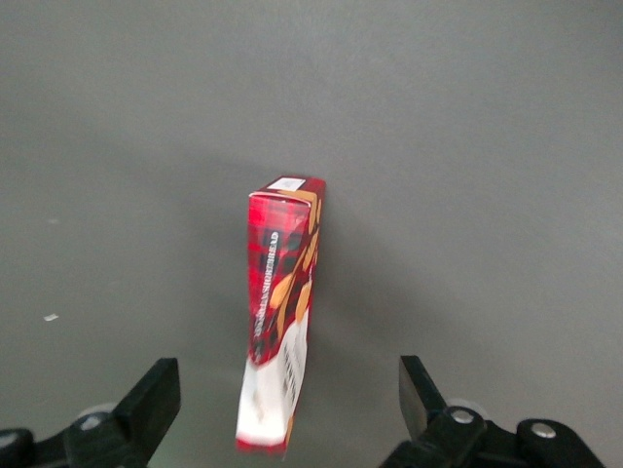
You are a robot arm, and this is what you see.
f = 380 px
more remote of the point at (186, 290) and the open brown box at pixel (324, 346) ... Not in frame
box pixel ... (282, 292)
